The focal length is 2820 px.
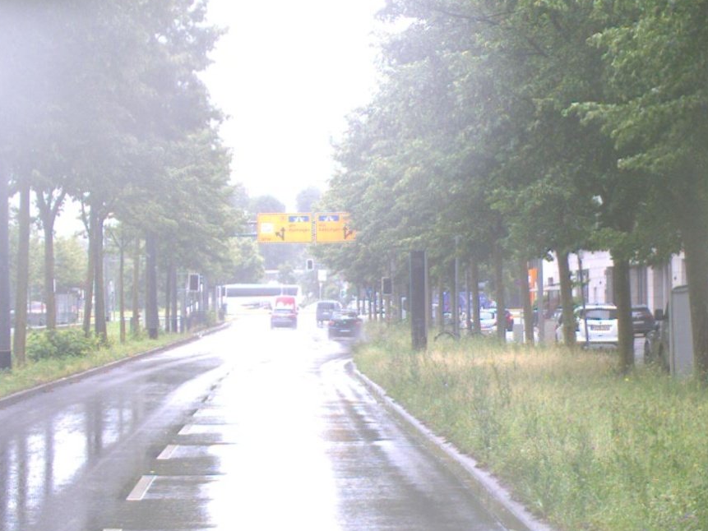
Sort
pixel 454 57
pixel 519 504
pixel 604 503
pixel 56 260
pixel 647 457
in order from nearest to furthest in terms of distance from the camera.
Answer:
pixel 604 503 → pixel 647 457 → pixel 519 504 → pixel 454 57 → pixel 56 260

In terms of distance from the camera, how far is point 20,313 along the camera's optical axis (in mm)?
55713

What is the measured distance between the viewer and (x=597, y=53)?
3846 cm

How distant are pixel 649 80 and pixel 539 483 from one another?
15239 millimetres

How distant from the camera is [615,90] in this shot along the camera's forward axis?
38.5 m

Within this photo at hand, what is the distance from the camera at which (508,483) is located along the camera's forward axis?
26.9m

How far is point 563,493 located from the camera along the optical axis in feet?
68.9

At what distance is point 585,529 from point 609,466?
193 centimetres

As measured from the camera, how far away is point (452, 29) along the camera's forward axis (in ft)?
132

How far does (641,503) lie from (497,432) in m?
10.2

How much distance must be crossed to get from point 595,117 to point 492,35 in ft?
6.66

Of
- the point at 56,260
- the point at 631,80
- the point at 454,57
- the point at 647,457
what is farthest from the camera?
the point at 56,260

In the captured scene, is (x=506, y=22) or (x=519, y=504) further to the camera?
(x=506, y=22)

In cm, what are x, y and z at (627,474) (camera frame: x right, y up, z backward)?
(212, -161, -2180)

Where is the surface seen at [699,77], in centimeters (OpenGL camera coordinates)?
(402, 217, -3275)

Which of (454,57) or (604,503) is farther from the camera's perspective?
(454,57)

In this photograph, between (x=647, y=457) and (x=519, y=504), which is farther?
(x=519, y=504)

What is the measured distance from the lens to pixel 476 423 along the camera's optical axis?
32.3m

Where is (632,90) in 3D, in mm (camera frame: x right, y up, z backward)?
(3765, 2357, -38003)

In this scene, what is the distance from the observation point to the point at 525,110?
133ft

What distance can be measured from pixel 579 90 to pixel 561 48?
363 cm

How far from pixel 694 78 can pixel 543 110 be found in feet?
28.1

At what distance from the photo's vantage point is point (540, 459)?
23199mm
